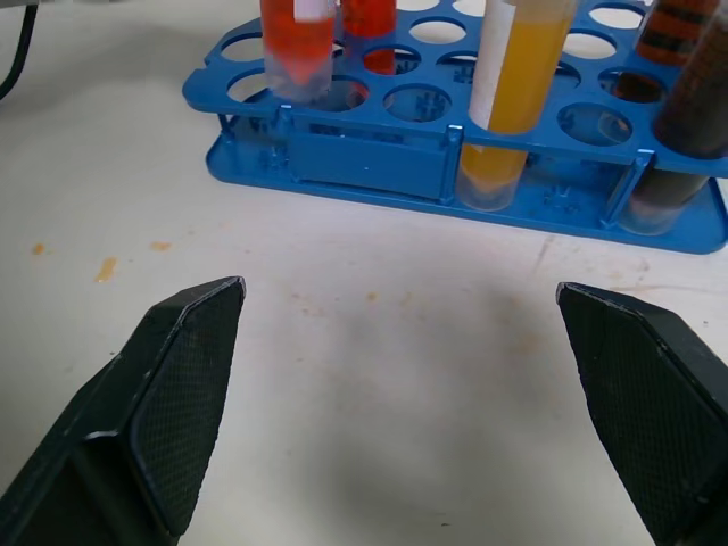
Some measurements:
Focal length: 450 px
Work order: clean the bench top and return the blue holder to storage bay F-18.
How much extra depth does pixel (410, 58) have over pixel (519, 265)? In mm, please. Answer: 30 mm.
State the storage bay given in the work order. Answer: The storage bay is F-18.
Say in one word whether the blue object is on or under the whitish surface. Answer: On
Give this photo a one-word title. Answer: Labware
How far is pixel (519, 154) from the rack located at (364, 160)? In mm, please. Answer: It's about 66 mm.
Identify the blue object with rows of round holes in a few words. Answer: A test tube rack
